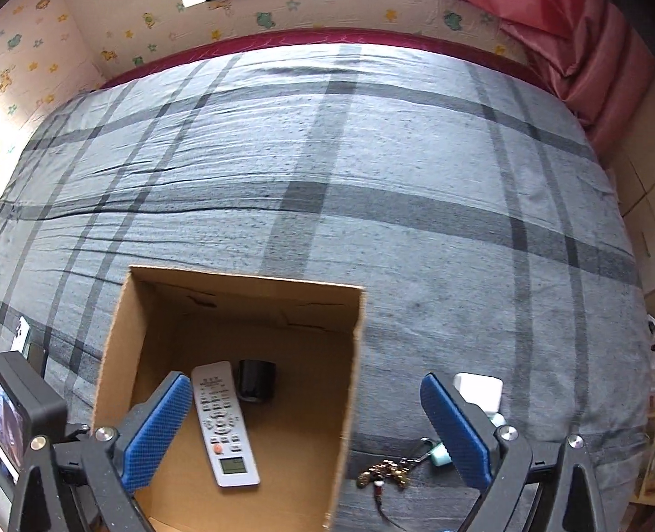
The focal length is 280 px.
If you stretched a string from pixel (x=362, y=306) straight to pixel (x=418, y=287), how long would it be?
0.141m
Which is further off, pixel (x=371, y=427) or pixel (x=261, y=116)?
pixel (x=261, y=116)
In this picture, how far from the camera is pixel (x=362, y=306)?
0.190m
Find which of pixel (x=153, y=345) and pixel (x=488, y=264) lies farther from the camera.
pixel (x=488, y=264)
